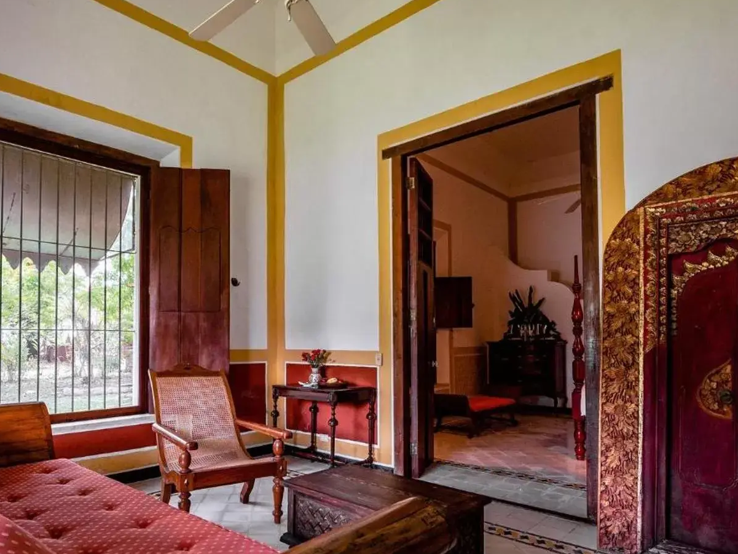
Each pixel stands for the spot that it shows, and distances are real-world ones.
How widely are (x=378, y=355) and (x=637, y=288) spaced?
1.99 metres

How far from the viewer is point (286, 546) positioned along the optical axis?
2508 millimetres

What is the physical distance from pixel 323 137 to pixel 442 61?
1.26 m

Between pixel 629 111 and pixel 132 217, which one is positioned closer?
pixel 629 111

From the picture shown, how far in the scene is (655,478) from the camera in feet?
9.21

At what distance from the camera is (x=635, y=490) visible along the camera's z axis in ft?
9.24

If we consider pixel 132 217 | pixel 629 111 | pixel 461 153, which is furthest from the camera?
pixel 461 153

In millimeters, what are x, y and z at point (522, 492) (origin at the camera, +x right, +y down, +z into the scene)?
(1092, 1593, 3713)

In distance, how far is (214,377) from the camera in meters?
3.55

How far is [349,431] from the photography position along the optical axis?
14.5 ft

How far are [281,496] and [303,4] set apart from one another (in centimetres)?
294

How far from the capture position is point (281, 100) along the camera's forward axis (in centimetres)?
533

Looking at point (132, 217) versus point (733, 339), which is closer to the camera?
point (733, 339)

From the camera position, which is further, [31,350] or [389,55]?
[389,55]

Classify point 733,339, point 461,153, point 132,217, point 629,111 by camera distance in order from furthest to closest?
point 461,153
point 132,217
point 629,111
point 733,339

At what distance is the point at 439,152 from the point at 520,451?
4.12 meters

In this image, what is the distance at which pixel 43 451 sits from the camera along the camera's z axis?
252 centimetres

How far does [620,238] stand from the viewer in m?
3.11

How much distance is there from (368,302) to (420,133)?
4.71 feet

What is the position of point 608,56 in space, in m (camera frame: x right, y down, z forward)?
(1.43, -1.33, 3.51)

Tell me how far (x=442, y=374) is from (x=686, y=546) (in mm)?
4438

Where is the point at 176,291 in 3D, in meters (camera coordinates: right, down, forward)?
(-1.65, 0.13, 4.05)

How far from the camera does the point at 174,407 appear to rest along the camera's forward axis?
3274 millimetres
